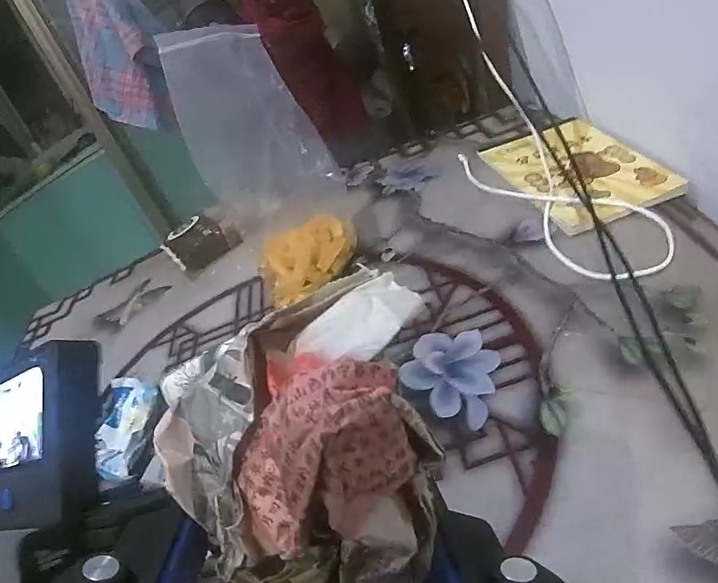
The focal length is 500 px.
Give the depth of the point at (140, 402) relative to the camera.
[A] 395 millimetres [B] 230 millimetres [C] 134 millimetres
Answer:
[A] 395 millimetres
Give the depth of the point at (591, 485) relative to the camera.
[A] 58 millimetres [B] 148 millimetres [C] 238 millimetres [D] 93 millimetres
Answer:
[C] 238 millimetres
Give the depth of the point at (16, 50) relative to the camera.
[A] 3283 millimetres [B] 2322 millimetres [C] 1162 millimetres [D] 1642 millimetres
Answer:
[B] 2322 millimetres
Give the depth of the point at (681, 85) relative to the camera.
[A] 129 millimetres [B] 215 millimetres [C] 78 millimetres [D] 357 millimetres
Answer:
[D] 357 millimetres
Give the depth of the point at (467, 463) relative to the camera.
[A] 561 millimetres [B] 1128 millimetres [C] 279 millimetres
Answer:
[C] 279 millimetres
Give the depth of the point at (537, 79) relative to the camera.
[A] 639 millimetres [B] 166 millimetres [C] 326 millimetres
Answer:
[A] 639 millimetres
